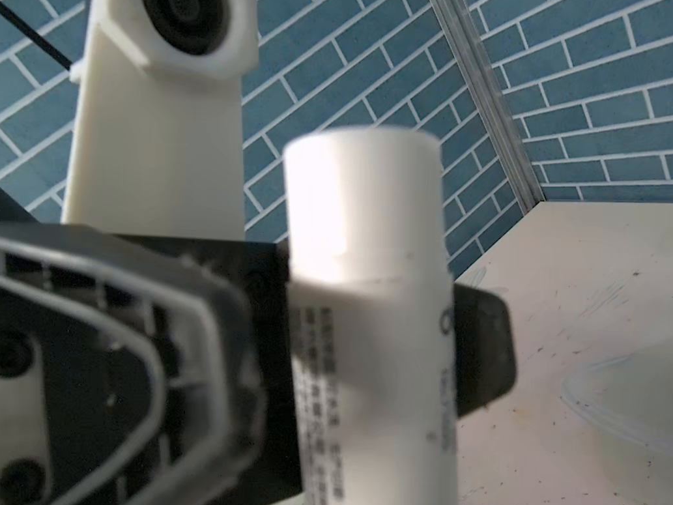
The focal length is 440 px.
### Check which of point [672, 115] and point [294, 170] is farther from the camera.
point [672, 115]

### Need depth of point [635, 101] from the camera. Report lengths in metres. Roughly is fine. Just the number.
0.54

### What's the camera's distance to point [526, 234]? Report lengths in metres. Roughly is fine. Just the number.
0.69

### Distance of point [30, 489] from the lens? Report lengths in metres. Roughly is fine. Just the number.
0.08

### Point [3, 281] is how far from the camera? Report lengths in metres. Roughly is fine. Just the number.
0.08

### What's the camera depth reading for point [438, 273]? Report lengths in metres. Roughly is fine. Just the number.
0.06

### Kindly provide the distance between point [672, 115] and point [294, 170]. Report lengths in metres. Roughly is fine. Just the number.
0.62

